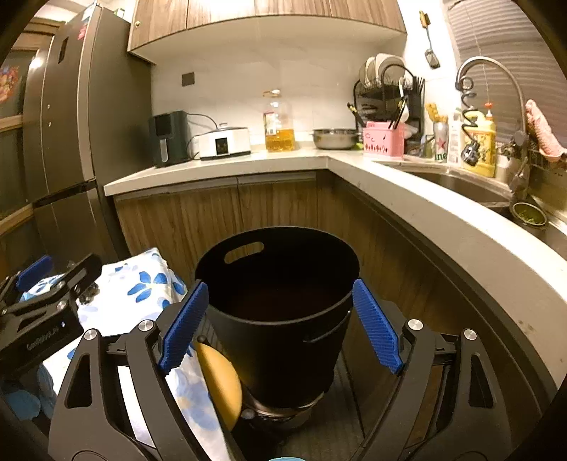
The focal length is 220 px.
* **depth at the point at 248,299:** 389 millimeters
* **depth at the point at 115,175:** 807 millimeters
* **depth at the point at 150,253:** 475 millimeters
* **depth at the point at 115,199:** 764 millimeters
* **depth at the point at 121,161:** 846 millimeters
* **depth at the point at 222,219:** 829 millimeters
